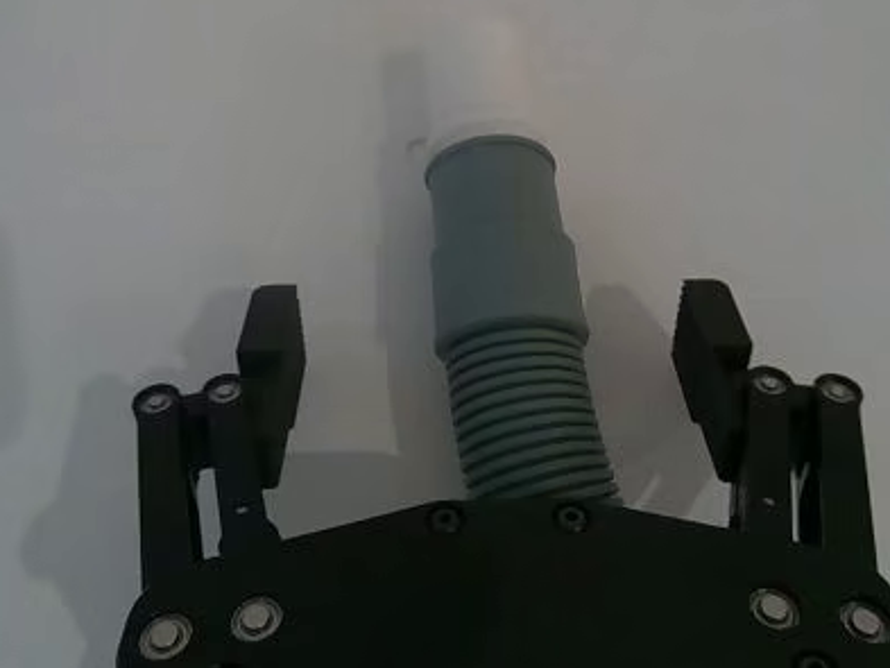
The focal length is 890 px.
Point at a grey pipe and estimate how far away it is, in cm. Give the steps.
Position in the image: (506, 390)
Edges: (436, 340), (583, 313)
Apparent size = √((583 − 436)² + (340 − 313)²) = 149 px
True size ≈ 2.6 cm
Distance from the camera = focal length × true size / apparent size = 890 × 2.6 / 149 = 15.5 cm
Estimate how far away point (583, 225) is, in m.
0.186
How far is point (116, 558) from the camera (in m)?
0.162
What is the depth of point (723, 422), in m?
0.148
